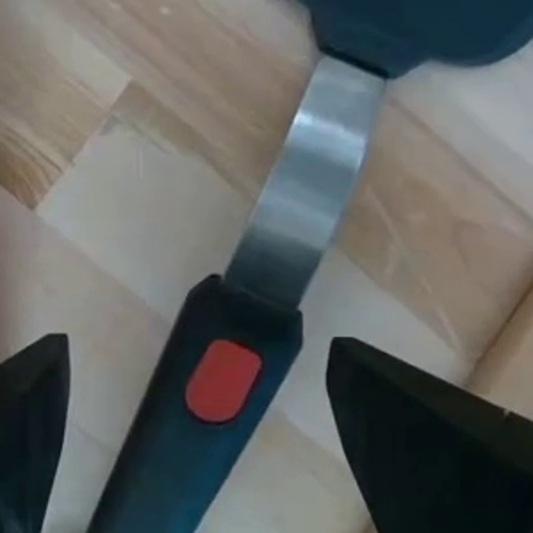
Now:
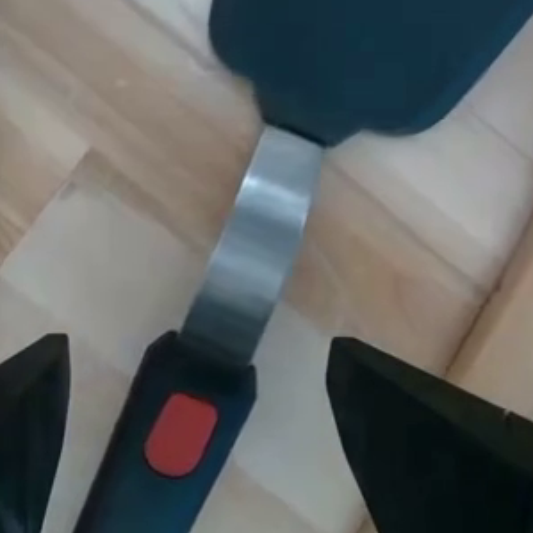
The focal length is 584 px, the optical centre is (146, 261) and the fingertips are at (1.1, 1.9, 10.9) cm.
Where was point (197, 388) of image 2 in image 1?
[240, 334]
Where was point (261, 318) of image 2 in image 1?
[308, 266]
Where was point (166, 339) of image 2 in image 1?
[208, 284]
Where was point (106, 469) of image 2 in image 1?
[143, 416]
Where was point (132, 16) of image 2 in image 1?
out of view
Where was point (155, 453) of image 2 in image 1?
[196, 399]
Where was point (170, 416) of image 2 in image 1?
[211, 362]
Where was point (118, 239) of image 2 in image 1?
[161, 178]
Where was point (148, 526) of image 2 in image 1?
[187, 471]
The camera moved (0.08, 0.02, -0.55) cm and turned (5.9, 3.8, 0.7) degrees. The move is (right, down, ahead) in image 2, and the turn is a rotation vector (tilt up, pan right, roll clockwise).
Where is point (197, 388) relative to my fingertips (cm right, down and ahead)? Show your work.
Same point in image 1: (240, 334)
Lens distortion: small
With the camera's turn undone = (240, 334) rotated by (-5.9, -3.8, -0.7) degrees = (203, 394)
Parallax in x = 203 - 197 = 6 px, too small to triangulate
Depth ≈ 12.8 cm
Right of the camera = (x - centre x) × depth / focal length = (197 - 146) × 12.8 / 584 = 1.1 cm
Down from the camera = (y - centre y) × depth / focal length = (388 - 261) × 12.8 / 584 = 2.8 cm
Offset = (right, down, depth) - fingertips = (1.1, 2.8, 12.8) - (1.1, 1.9, 10.9) = (0.0, 0.9, 1.9) cm
Is that point where the fingertips would close? maybe
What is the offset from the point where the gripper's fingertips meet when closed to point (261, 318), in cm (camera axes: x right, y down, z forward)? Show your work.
Same point in image 1: (308, 266)
Lens distortion: small
With the camera's turn undone = (308, 266) rotated by (-5.9, -3.8, -0.7) degrees = (268, 324)
Parallax in x = 268 - 261 = 7 px, too small to triangulate
Depth ≈ 13.1 cm
Right of the camera = (x - centre x) × depth / focal length = (261 - 146) × 13.1 / 584 = 2.6 cm
Down from the camera = (y - centre y) × depth / focal length = (318 - 261) × 13.1 / 584 = 1.3 cm
Offset = (right, down, depth) - fingertips = (2.6, 1.3, 13.1) - (1.1, 1.9, 10.9) = (1.5, -0.6, 2.2) cm
Is that point where the fingertips would close? no
